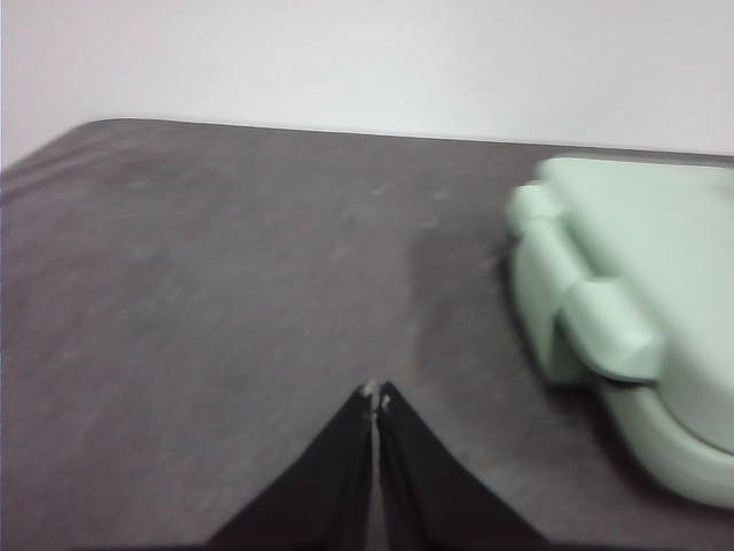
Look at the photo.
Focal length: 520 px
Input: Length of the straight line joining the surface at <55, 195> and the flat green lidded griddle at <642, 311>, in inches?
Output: about 18.7 inches
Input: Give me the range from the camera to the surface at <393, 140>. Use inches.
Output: about 26.2 inches
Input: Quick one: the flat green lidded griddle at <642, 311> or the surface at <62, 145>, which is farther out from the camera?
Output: the surface at <62, 145>
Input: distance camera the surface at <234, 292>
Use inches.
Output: about 14.2 inches
